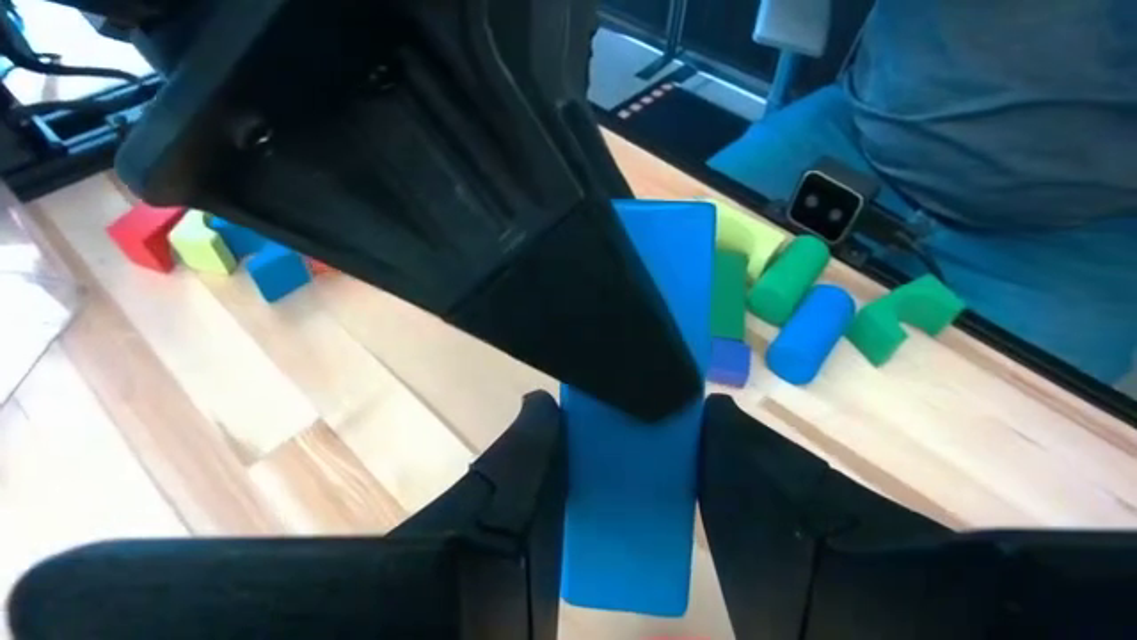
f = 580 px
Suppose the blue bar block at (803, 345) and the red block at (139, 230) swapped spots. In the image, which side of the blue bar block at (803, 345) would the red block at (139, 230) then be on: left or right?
right
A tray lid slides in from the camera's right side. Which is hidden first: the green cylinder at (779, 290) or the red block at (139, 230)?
the green cylinder
